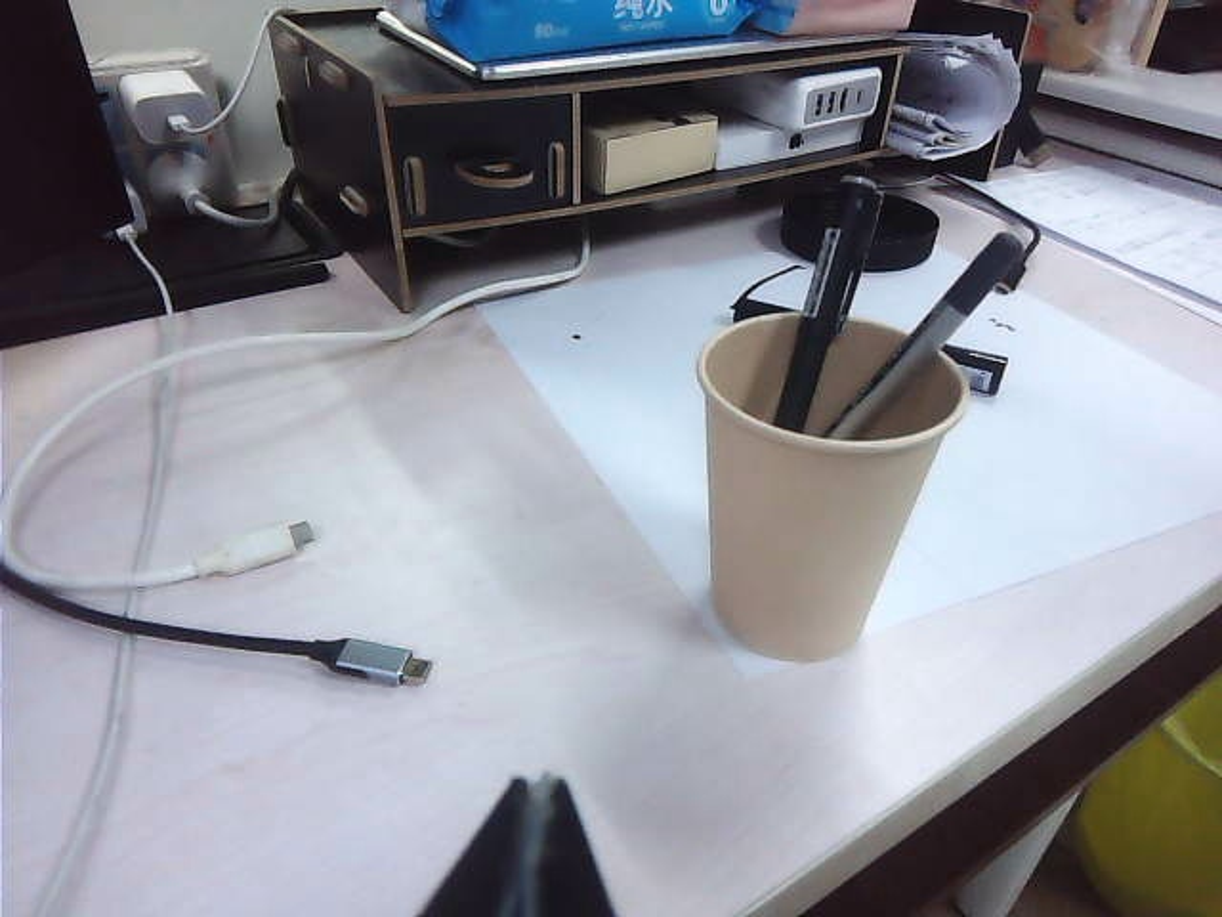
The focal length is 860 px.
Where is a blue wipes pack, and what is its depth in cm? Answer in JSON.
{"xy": [485, 29], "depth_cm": 42.9}
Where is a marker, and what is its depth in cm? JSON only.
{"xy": [990, 266], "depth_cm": 23.8}
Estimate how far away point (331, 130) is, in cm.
48.3
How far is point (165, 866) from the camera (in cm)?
22.1
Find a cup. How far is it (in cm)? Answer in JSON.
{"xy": [808, 511], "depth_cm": 23.3}
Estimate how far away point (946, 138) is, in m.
0.586
